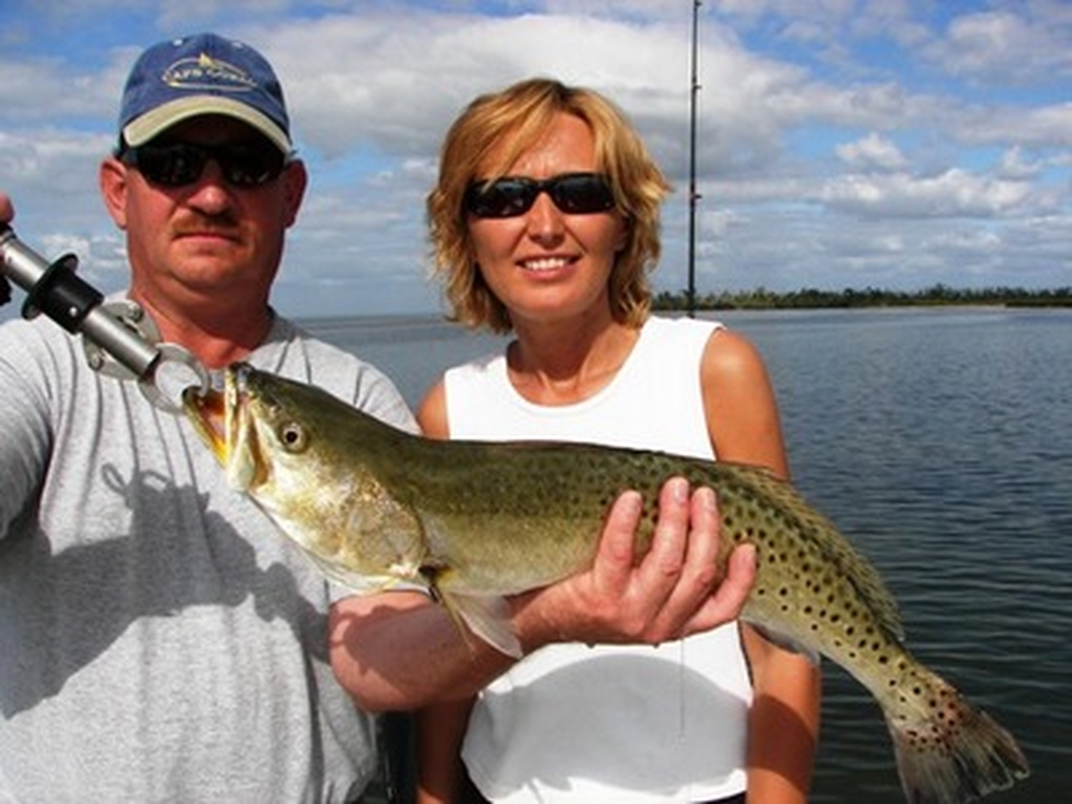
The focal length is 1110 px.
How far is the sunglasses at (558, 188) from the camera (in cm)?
112.0
